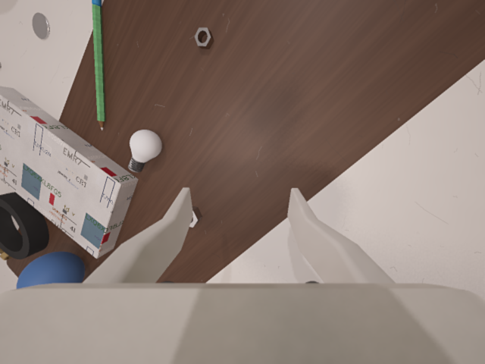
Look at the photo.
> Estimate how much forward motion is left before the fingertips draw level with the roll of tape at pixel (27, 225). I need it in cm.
12.2 centimetres in the pointing direction.
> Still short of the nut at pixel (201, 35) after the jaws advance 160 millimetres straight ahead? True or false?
false
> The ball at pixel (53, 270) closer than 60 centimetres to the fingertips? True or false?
true
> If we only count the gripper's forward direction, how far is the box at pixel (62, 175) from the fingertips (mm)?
Around 106 millimetres to go.
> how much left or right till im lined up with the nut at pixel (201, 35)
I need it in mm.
About 33 millimetres left, I think.
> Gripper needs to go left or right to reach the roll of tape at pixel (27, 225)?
Going by the photo, left.
